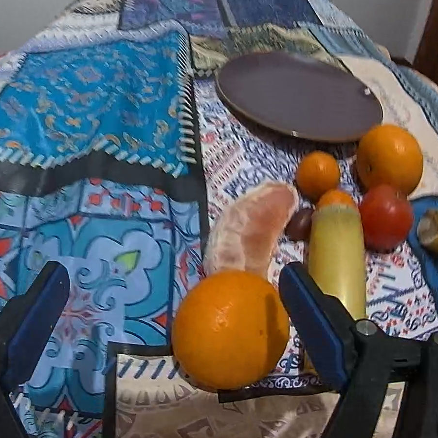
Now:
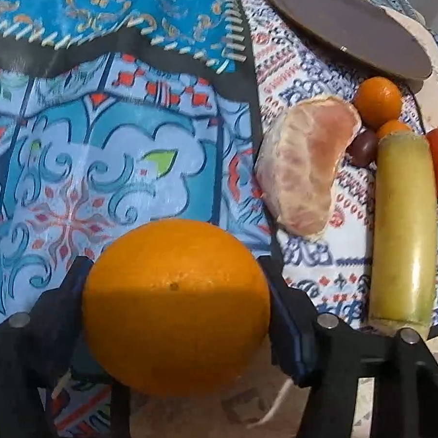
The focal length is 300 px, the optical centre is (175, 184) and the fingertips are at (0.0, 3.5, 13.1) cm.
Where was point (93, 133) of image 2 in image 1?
[76, 247]
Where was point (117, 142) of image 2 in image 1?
[94, 251]
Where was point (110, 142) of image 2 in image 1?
[89, 252]
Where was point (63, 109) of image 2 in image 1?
[54, 227]
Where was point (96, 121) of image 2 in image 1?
[77, 238]
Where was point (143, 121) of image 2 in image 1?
[112, 231]
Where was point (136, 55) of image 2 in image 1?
[103, 176]
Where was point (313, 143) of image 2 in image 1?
[247, 239]
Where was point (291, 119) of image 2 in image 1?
[228, 222]
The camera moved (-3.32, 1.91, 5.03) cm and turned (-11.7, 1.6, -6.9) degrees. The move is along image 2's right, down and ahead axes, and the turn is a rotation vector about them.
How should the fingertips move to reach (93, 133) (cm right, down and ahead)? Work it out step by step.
In image 1: (76, 247)
Lens distortion: too large to triangulate
Estimated depth ≈ 13.7 cm
Right of the camera ≈ -3.9 cm
Down from the camera ≈ -2.4 cm
From the fingertips = (right, down, depth) - fingertips = (-3.9, -2.4, 13.7) - (0.0, 3.5, 13.1) = (-3.9, -5.9, 0.6) cm
Would the fingertips close on that exact spot? no
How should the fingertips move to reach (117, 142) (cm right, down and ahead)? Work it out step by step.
In image 1: (94, 251)
Lens distortion: too large to triangulate
Estimated depth ≈ 14.0 cm
Right of the camera = (x - centre x) * depth / focal length = (117 - 175) * 14.0 / 300 = -2.7 cm
Down from the camera = (y - centre y) * depth / focal length = (142 - 184) * 14.0 / 300 = -2.0 cm
From the fingertips = (right, down, depth) - fingertips = (-2.7, -2.0, 14.0) - (0.0, 3.5, 13.1) = (-2.7, -5.5, 0.9) cm
Would the fingertips close on that exact spot? no
